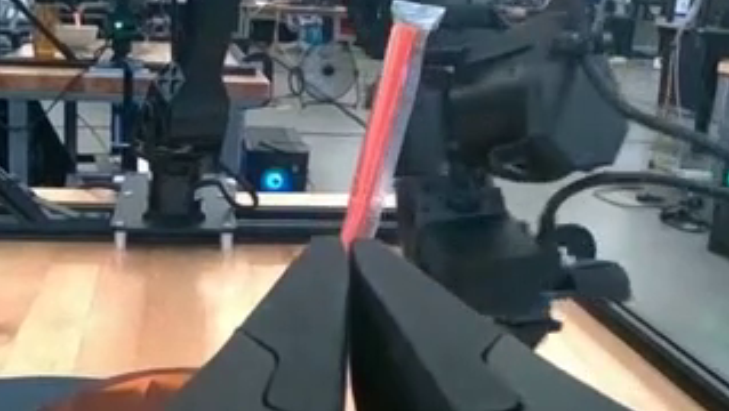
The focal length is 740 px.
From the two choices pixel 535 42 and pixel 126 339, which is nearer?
pixel 535 42

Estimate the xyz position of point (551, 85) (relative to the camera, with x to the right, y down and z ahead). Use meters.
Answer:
(0.089, -0.059, 0.370)

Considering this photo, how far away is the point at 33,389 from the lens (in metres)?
0.484

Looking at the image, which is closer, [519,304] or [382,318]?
[382,318]

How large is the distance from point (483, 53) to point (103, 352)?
0.361 meters

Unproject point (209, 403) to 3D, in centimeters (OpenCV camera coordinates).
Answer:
(-1.3, 1.6, 6.1)

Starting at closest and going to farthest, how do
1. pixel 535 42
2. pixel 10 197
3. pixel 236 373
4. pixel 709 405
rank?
pixel 236 373 < pixel 535 42 < pixel 709 405 < pixel 10 197

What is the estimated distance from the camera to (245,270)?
2.406ft

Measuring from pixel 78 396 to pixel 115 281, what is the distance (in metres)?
0.229

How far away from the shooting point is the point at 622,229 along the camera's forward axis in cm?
388.2

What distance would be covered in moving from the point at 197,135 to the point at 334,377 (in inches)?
27.15

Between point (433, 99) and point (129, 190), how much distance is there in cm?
52.6

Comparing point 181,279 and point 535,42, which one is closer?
point 535,42

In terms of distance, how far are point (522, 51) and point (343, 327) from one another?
32.4cm

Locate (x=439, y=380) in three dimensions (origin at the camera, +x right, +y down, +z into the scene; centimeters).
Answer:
(0.6, 1.5, 6.8)

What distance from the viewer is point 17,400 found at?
471 millimetres

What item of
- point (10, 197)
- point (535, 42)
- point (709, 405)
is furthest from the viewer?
point (10, 197)

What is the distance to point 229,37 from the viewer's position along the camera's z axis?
26.66 inches

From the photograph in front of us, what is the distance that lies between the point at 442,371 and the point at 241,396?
0.019m

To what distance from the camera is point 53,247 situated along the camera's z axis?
733 millimetres

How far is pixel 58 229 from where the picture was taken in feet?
2.518

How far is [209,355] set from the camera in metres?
0.570

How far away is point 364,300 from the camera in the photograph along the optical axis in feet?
0.299
